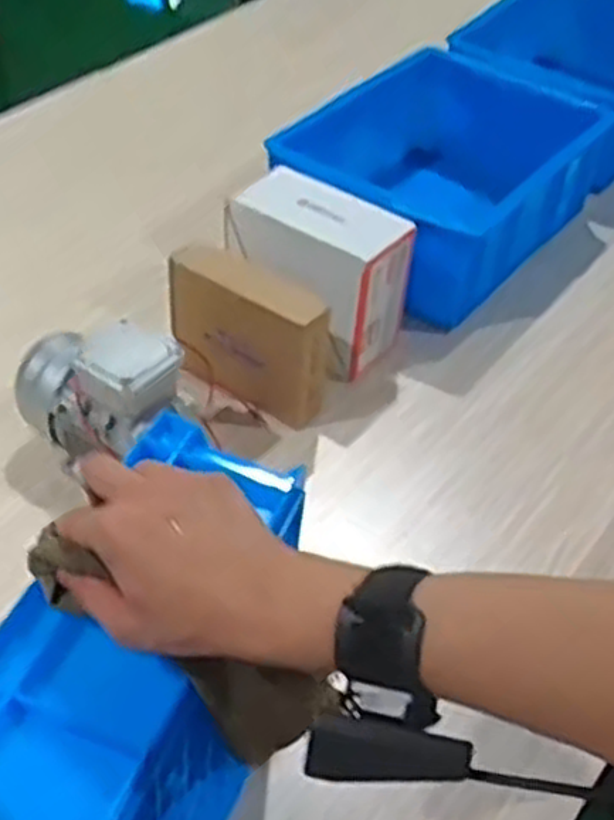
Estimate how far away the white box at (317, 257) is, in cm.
113.4
